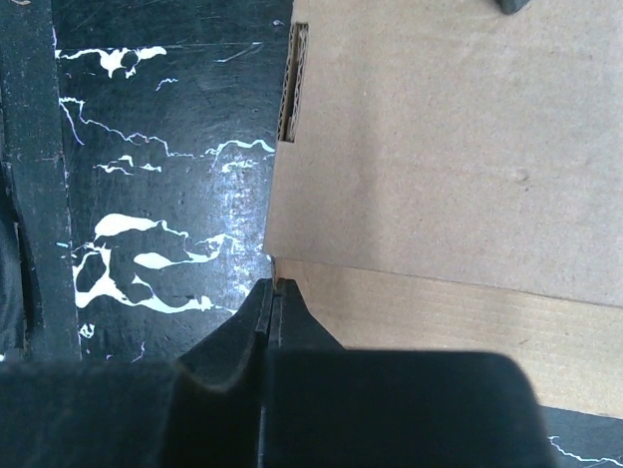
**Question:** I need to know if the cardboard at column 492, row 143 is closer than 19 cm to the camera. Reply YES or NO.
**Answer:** YES

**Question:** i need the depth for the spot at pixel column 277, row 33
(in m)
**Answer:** 0.158

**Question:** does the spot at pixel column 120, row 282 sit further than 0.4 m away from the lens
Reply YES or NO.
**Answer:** NO

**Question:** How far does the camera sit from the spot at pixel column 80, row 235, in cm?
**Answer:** 17.3

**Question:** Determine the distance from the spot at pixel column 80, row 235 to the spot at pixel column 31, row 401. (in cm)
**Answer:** 16.1

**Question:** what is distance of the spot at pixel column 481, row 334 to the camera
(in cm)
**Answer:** 15.4

